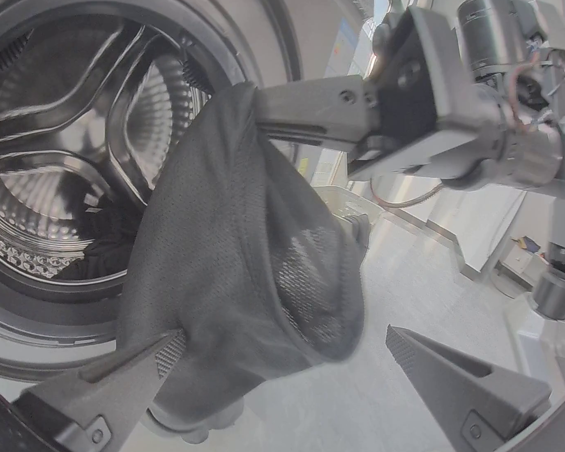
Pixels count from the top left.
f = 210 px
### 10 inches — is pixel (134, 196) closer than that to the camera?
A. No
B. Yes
A.

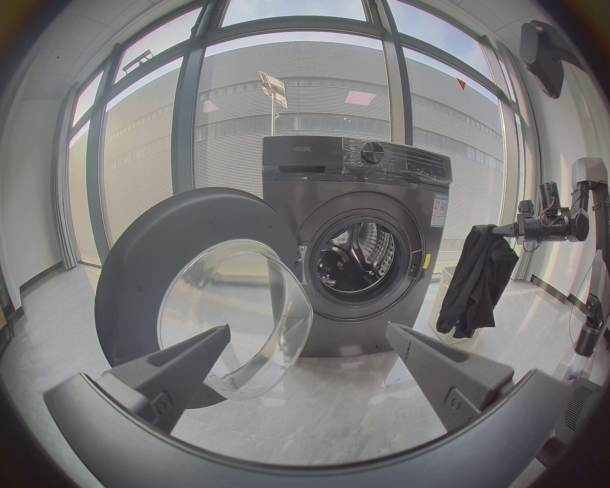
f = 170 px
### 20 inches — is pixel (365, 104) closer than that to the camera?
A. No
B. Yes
A.

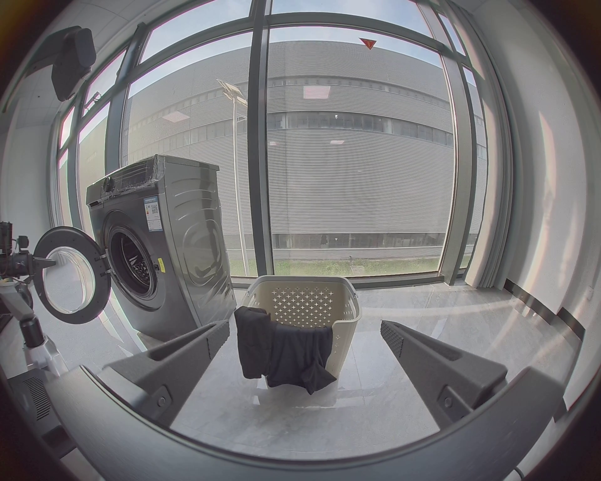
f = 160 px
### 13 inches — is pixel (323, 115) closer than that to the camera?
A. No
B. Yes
A.

